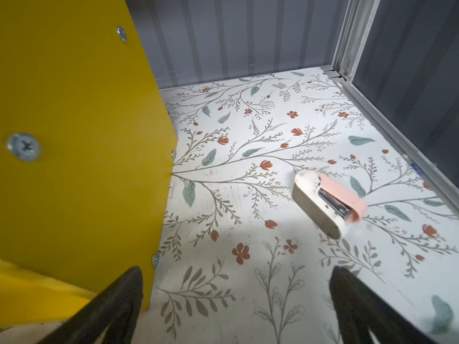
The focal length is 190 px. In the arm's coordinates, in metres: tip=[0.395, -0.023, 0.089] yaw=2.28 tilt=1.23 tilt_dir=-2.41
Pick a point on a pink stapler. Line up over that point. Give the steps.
Pink stapler: pixel (332, 205)
Going straight down, the gripper lands at: (246, 311)
Gap right in the picture: about 0.084 m
Gap up in the picture: about 0.073 m
Picture right, in the arm's axes = (cos(yaw), sin(yaw)) = (cos(2.28), sin(2.28)) = (-0.651, 0.759)
Picture up, in the arm's axes = (-sin(yaw), cos(yaw)) = (-0.759, -0.651)
Move = gap right * picture right + gap up * picture up = 0.084 * (-0.651, 0.759) + 0.073 * (-0.759, -0.651) = (-0.110, 0.016) m
New position = tip + move = (0.395, -0.023) + (-0.110, 0.016) = (0.285, -0.007) m
Length of the move = sqrt((-0.110)^2 + 0.016^2) = 0.111 m
Lined up before moving (within 0.02 m)? 0.111 >= 0.02, so no
